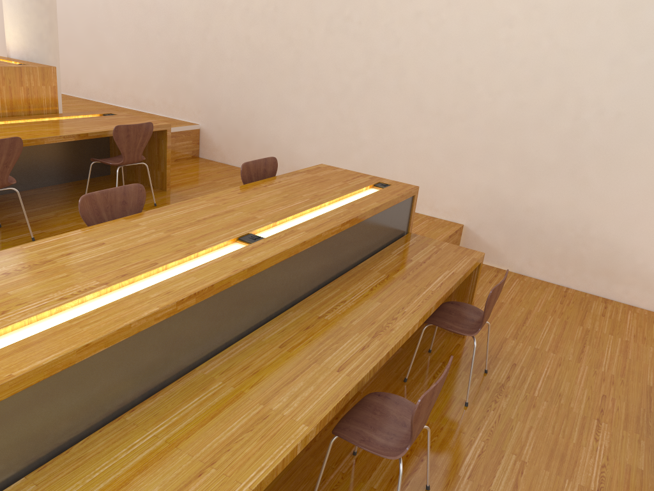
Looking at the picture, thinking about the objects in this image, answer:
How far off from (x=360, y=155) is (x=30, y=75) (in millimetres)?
2912

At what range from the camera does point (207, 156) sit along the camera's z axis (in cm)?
646

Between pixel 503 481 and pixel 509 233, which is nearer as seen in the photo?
pixel 503 481

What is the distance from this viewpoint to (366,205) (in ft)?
10.5

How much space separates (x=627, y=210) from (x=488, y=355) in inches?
73.6

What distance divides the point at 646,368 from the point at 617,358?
172 millimetres

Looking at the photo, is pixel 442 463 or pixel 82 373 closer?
pixel 82 373

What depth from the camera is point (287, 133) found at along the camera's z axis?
5.85 meters

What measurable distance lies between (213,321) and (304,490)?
856 mm

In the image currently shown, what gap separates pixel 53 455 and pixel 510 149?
4184 mm

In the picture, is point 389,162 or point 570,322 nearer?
point 570,322

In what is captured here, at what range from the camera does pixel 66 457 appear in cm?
161

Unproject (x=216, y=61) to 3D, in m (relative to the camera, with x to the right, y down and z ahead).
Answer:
(-1.18, -1.97, 6.06)

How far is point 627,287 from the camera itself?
4614 millimetres

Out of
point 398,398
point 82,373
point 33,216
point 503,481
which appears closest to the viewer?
point 82,373

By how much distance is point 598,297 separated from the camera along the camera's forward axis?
4.70 m

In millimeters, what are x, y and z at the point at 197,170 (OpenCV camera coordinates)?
(-1357, -787, 5941)

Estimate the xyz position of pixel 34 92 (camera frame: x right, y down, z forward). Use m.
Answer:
(-2.38, -1.24, 4.61)

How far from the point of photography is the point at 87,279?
197 centimetres

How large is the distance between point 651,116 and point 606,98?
343 millimetres

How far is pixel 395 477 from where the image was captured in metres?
2.51

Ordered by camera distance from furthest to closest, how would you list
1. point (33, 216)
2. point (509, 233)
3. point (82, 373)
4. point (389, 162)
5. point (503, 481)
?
point (389, 162) > point (509, 233) > point (33, 216) > point (503, 481) > point (82, 373)

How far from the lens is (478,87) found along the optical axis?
4.79m
